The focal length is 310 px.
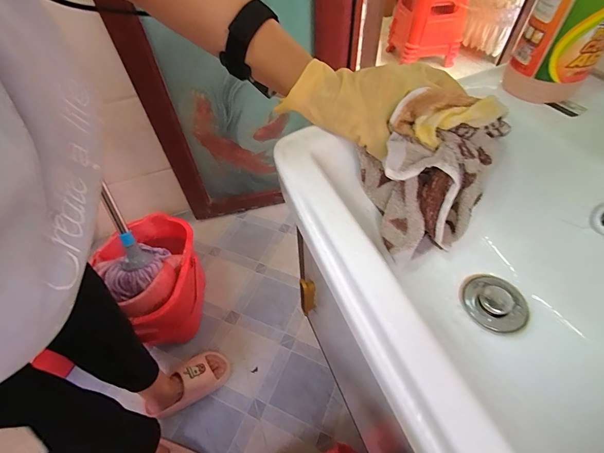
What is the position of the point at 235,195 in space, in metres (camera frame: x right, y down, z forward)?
(-0.286, -0.131, 1.343)

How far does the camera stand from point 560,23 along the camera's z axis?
0.273m

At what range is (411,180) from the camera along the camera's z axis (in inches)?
11.75

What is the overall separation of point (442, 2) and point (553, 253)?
2.490 meters

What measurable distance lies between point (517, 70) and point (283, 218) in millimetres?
1119

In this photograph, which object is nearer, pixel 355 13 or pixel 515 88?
pixel 515 88

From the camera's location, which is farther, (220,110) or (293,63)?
(220,110)

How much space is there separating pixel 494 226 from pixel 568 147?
0.098m

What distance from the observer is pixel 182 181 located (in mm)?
1230

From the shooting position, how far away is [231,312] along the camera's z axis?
3.721 ft

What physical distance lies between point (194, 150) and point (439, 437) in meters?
1.148

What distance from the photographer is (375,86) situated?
0.281 metres

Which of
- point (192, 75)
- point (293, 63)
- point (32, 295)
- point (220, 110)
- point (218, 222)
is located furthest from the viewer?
point (218, 222)

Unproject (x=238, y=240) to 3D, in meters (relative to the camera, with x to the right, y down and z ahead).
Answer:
(-0.272, 0.058, 1.341)

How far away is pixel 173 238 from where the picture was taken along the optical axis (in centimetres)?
108.6

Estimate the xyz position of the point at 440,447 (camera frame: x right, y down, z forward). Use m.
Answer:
(0.076, 0.121, 0.171)

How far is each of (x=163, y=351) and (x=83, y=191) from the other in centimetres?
98.8

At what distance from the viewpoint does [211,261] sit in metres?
1.282

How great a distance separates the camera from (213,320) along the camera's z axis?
1.123 m

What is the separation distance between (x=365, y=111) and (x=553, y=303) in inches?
10.47

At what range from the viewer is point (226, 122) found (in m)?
1.083

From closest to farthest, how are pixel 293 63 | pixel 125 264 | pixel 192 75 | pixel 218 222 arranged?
pixel 293 63 → pixel 125 264 → pixel 192 75 → pixel 218 222

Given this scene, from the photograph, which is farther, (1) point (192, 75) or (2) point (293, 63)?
(1) point (192, 75)
